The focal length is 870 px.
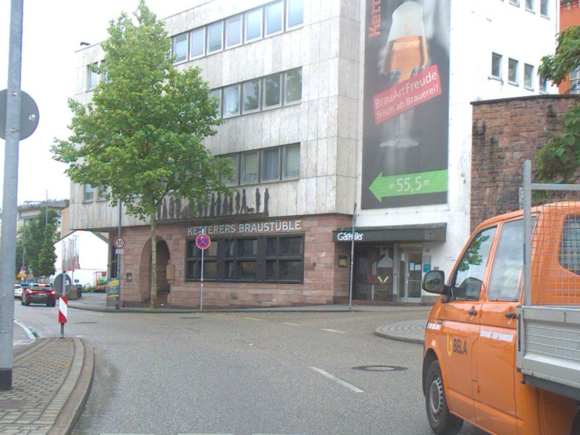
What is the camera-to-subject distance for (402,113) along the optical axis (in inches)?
1448

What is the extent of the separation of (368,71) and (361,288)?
9.13 m

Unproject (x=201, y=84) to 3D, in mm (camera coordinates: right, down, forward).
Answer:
(-3965, -5699, 39403)

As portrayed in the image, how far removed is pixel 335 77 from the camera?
38173 millimetres

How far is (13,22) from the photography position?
10109 mm

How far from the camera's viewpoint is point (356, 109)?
127ft

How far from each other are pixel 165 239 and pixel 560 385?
43523 mm

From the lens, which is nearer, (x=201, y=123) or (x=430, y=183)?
(x=430, y=183)

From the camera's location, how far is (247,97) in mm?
45285

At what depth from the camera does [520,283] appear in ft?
20.4

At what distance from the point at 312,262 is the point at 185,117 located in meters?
8.60

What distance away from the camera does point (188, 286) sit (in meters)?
46.0

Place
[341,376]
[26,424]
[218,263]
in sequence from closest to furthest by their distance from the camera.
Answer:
[26,424], [341,376], [218,263]

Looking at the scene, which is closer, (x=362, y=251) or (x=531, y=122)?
(x=531, y=122)

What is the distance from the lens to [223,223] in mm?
43656

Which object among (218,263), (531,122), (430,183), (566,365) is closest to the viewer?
(566,365)

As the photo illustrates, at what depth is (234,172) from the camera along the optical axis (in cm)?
4063

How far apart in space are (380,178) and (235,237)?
30.2 feet

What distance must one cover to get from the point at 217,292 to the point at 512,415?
1513 inches

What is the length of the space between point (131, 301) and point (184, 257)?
5.87 meters

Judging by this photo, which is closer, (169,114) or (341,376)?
(341,376)

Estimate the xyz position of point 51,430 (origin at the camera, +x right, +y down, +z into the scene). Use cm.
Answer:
(-220, 188, 800)

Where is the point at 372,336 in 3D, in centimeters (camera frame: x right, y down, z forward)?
(198, 273, 2081)
